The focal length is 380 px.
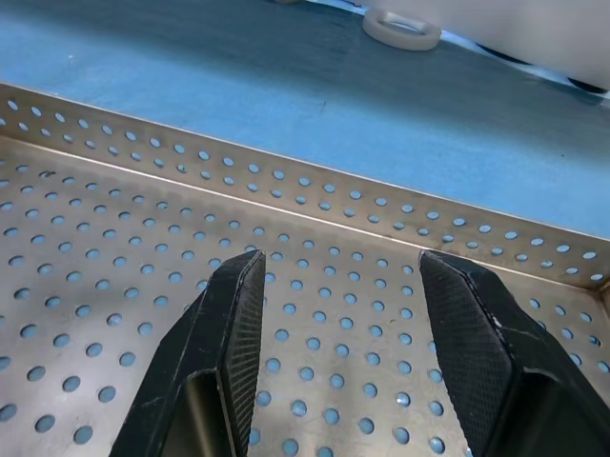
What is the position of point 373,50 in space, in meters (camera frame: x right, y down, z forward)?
(0.078, -0.193, 0.404)

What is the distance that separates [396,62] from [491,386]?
39.3 cm

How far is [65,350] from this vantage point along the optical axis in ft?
0.520

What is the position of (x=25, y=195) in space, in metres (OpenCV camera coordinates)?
(-0.154, -0.019, 0.208)

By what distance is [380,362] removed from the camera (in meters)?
0.178

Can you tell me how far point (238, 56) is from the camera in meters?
0.343

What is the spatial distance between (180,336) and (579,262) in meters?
0.230

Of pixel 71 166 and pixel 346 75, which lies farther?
pixel 346 75

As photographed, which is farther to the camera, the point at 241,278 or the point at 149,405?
the point at 241,278

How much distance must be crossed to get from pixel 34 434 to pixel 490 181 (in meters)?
0.300

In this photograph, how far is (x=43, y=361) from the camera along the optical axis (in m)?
0.154

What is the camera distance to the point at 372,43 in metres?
0.416

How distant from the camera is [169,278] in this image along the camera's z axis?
0.190 metres

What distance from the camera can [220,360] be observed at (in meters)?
0.061

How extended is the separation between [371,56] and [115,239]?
320mm

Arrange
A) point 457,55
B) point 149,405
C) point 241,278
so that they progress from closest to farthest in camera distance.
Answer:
1. point 149,405
2. point 241,278
3. point 457,55

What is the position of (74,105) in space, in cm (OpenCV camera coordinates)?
(-12.8, -7.1, 21.2)

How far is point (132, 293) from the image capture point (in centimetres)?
18.2

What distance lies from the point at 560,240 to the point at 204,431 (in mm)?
212

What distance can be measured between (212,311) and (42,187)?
0.656ft

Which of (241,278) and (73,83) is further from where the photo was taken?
(73,83)

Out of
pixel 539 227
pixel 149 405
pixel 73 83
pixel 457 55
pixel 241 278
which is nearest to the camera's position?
pixel 149 405

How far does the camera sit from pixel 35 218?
0.657 feet
